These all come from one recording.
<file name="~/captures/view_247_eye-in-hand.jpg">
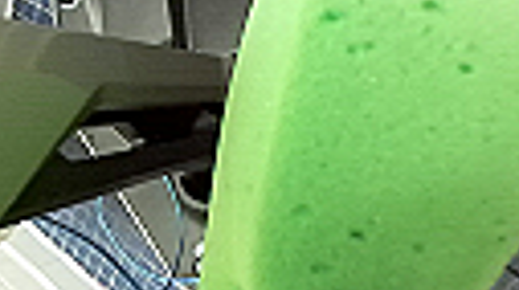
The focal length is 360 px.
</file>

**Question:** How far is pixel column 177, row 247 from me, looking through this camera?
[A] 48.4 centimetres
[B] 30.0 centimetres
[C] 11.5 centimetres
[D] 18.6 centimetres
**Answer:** A

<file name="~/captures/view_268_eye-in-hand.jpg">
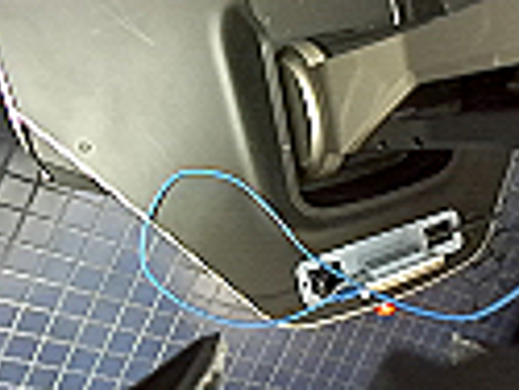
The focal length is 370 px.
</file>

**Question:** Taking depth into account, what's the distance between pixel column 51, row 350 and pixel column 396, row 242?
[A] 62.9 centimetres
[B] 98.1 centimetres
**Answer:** A

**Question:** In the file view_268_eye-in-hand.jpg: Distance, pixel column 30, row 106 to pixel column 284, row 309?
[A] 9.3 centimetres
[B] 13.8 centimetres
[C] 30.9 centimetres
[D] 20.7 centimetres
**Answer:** C

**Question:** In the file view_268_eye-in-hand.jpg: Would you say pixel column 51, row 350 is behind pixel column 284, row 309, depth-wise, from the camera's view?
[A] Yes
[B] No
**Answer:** A

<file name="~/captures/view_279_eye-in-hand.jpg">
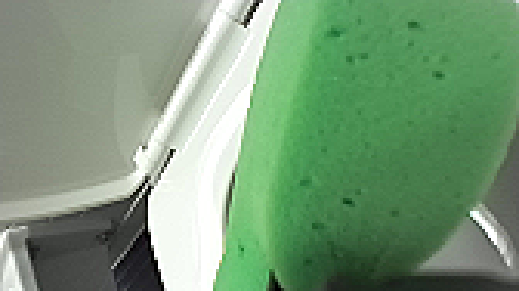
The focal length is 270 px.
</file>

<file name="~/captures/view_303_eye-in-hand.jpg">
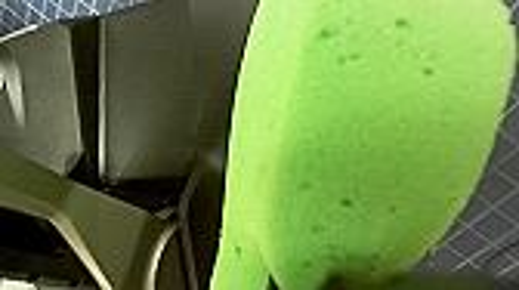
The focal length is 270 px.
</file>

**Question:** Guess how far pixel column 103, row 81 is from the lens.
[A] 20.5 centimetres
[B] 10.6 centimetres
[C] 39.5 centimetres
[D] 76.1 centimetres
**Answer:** C

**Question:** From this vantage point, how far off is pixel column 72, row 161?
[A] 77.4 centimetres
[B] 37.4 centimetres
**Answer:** B

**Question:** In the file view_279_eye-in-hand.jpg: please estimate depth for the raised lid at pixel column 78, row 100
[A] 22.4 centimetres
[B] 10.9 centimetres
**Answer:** A

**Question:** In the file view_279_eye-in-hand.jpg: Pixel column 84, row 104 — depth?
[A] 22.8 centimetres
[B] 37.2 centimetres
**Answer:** A

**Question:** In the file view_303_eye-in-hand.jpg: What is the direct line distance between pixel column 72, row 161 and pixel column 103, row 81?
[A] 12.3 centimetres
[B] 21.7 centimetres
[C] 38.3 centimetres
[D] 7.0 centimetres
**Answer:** A

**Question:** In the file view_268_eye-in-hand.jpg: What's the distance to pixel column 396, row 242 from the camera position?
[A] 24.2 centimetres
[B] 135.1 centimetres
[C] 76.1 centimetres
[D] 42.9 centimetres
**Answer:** D

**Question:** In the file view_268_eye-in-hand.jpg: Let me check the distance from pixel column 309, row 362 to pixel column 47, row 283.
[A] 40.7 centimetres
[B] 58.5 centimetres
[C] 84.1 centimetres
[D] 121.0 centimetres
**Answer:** B

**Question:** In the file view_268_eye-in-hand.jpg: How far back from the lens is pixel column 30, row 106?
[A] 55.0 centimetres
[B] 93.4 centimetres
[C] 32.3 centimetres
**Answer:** C

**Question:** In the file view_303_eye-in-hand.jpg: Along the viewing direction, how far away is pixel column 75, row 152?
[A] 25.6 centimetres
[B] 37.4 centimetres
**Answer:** B

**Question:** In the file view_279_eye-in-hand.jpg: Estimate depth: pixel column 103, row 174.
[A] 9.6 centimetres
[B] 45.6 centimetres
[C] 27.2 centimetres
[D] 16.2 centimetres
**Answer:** C

